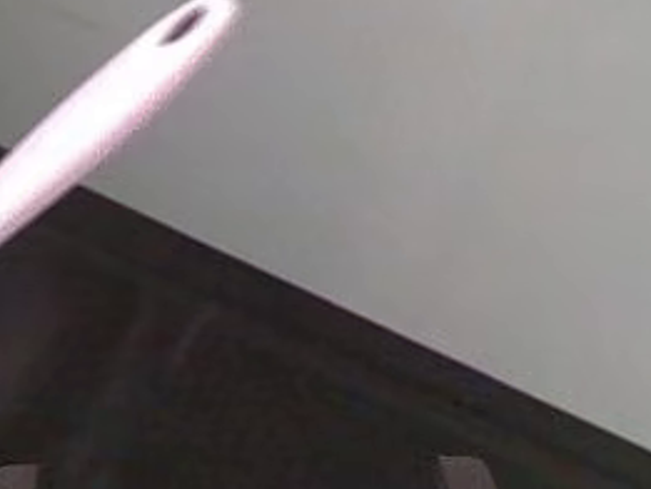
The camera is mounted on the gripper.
At what distance from the camera does the spot at (36, 440) appear?
[A] 149 millimetres [B] 323 millimetres
B
What's the z-distance of the spot at (390, 41) from the camera?
[A] 708 millimetres [B] 71 millimetres [C] 328 millimetres [D] 152 millimetres
A
Tell me the distance between the spot at (357, 73) and the spot at (540, 165).
[A] 283 millimetres [B] 146 millimetres
B
The spot at (639, 430) — depth?
[A] 830 millimetres [B] 418 millimetres
A
Depth to the spot at (430, 155), please.
[A] 1632 millimetres [B] 745 millimetres [C] 3573 millimetres
B
Can you estimate how far the spot at (490, 238) is from the spot at (430, 155)?
[A] 133 millimetres [B] 79 millimetres
B
